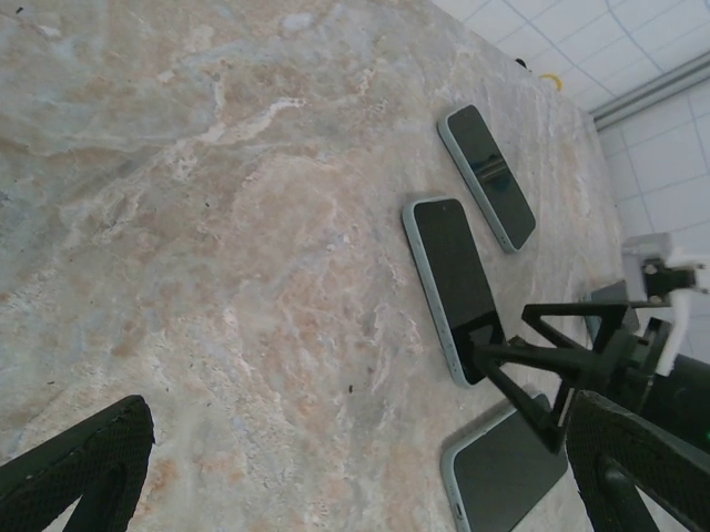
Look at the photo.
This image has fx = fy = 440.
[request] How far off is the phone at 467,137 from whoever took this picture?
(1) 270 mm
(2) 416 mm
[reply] 2
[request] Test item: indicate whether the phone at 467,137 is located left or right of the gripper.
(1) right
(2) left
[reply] 1
